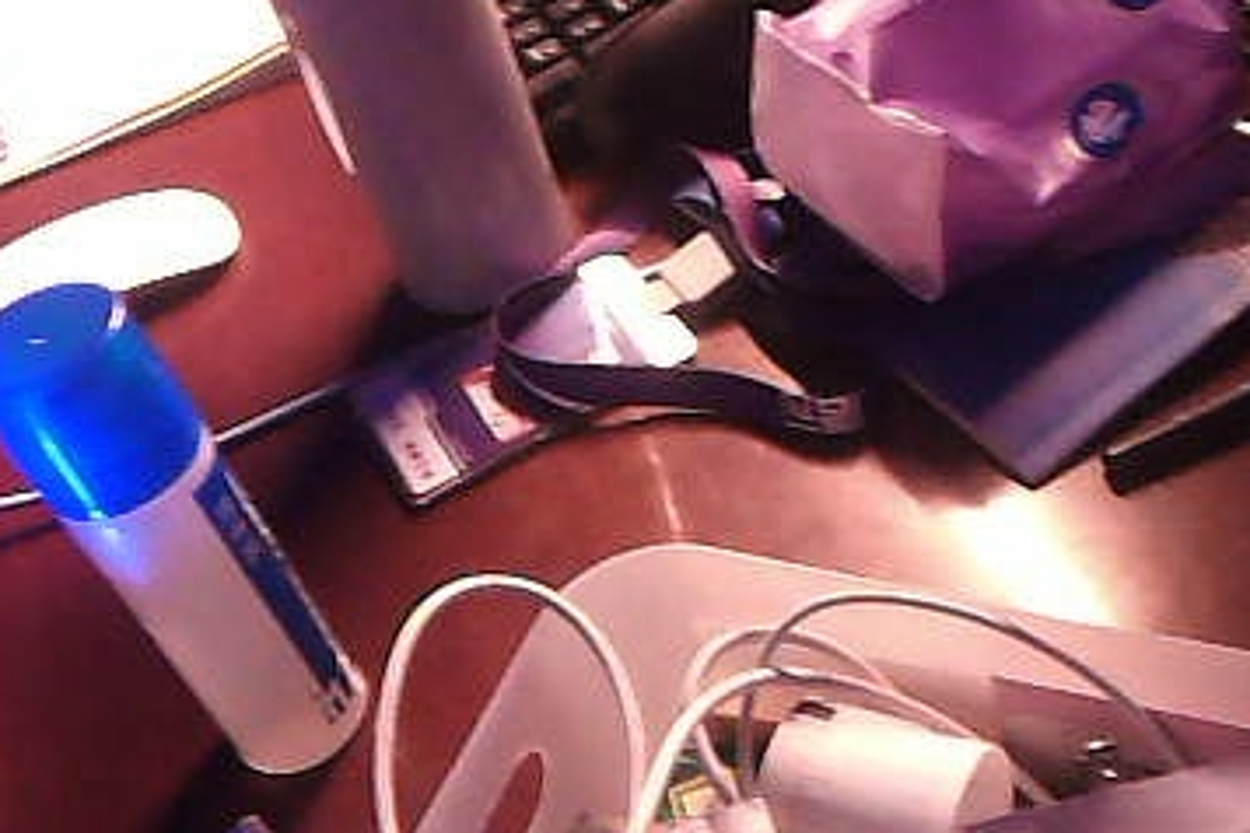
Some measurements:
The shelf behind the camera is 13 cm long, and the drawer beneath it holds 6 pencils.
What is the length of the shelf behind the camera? The shelf behind the camera is 13 cm long.
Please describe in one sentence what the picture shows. The picture shows a cluttered reddish-brown desk holding a capped cylindrical container, a tall grey cylinder, a strap, a shiny purple package, part of a keyboard, and a pale tray containing white cables.
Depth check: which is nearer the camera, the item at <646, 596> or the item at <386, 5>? item at <646, 596>
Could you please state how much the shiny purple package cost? The price of the package cannot be determined from the photo.
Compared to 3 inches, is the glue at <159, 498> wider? No
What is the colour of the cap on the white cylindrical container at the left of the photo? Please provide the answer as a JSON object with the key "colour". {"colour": "blue"}
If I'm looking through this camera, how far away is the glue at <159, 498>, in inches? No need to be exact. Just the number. 14
